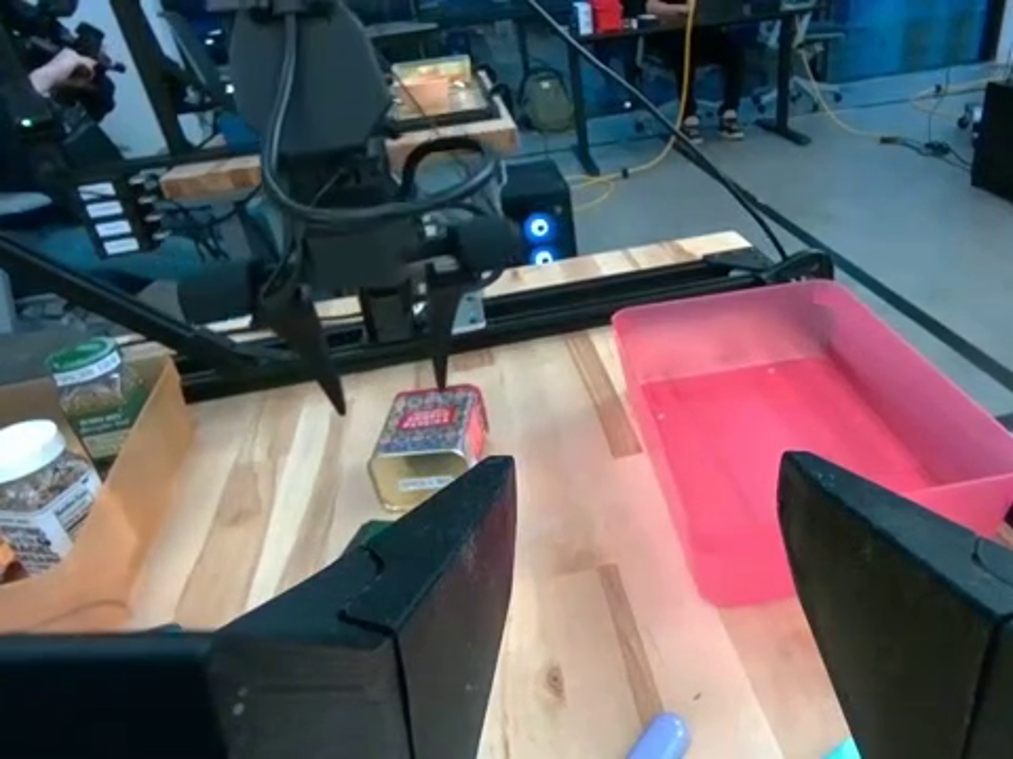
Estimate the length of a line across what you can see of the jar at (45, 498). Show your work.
Physical size ≈ 7.5 cm
Opposite edges: (0, 431), (73, 540)
Size in pixels = sqrt((73 - 0)^2 + (540 - 431)^2) = 131 px
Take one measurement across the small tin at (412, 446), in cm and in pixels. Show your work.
Physical size ≈ 9.3 cm
Opposite edges: (372, 476), (482, 397)
Size in pixels = sqrt((482 - 372)^2 + (476 - 397)^2) = 135 px
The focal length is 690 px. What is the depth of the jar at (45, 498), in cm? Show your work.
Distance = focal length * physical size / size in pixels = 690 * 7.5 / 131 = 39.5 cm
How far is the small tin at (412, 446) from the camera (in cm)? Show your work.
Distance = focal length * physical size / size in pixels = 690 * 9.3 / 135 = 47.5 cm
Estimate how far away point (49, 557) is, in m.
0.40
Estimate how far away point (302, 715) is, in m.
0.04
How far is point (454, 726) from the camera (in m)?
0.08
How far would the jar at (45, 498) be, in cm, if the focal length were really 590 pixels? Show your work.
Distance = focal length * physical size / size in pixels = 590 * 7.5 / 131 = 33.8 cm
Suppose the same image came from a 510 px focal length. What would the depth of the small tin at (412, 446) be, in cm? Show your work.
Distance = focal length * physical size / size in pixels = 510 * 9.3 / 135 = 35.1 cm
